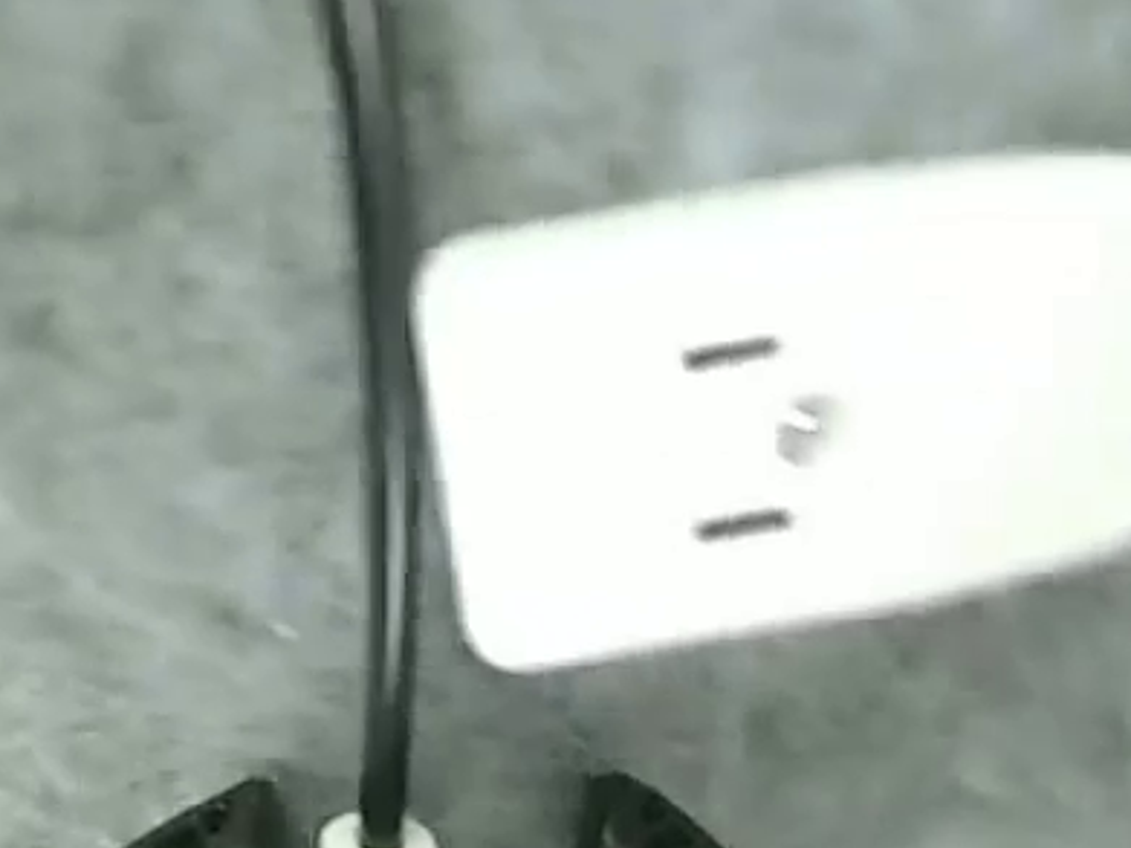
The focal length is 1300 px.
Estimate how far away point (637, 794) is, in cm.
12.4
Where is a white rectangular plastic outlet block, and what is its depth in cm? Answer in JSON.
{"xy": [837, 395], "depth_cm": 12.6}
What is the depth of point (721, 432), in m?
0.13
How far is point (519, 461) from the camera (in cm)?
12.7
